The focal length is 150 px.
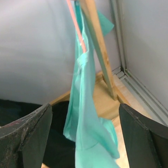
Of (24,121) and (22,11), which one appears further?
(22,11)

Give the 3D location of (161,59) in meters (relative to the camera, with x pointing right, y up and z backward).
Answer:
(0.223, 0.070, -0.424)

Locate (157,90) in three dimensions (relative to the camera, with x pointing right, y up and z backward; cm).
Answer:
(28.1, -2.5, -56.9)

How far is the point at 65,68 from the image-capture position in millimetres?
616

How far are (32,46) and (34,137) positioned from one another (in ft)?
1.45

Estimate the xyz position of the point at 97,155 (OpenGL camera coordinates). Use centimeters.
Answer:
(2.0, -10.6, -22.4)

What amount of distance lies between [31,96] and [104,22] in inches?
16.09

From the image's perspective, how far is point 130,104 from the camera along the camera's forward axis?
574mm

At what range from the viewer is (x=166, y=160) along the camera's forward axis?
6.1 cm

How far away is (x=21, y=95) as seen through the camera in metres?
0.62

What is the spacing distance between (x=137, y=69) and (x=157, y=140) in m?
0.59

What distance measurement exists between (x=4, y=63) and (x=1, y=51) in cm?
4.6

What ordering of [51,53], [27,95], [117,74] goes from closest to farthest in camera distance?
[51,53]
[27,95]
[117,74]

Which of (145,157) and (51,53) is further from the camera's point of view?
(51,53)

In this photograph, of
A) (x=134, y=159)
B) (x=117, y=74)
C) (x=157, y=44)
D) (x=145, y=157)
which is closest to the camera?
(x=145, y=157)

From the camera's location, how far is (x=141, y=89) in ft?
2.14

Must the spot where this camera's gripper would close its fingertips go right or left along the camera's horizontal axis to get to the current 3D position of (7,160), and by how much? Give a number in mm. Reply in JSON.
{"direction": "left", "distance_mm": 36}

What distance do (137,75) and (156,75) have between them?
6.33 inches

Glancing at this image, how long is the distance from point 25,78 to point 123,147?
1.452ft

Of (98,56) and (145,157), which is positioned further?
(98,56)

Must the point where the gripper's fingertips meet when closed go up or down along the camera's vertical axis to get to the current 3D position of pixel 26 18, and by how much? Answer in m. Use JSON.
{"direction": "up", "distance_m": 0.204}

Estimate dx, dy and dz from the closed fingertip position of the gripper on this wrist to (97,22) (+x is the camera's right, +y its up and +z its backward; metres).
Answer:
(0.027, 0.157, -0.185)

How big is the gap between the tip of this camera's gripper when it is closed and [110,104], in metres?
0.51

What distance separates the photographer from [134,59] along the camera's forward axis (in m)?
0.59

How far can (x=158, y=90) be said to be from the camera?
55.6 cm

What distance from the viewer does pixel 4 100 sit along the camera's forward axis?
1.730 feet

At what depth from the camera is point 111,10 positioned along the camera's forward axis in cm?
48.7
